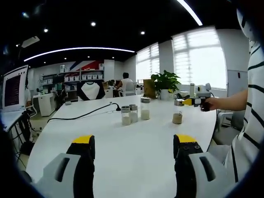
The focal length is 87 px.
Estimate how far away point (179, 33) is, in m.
1.931
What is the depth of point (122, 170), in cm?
15.6
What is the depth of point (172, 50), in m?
2.387
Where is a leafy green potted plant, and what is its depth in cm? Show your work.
Pixel: (165, 82)
Endpoints: (163, 73), (172, 98)
Size in the image = sqrt((172 - 163)**2 + (98 - 73)**2) = 27 px
True size ~ 32.0 cm
Depth = focal length * true size / size in the image = 87 * 32.0 / 27 = 103.1 cm
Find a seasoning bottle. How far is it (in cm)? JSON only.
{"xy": [177, 118], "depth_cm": 38.3}
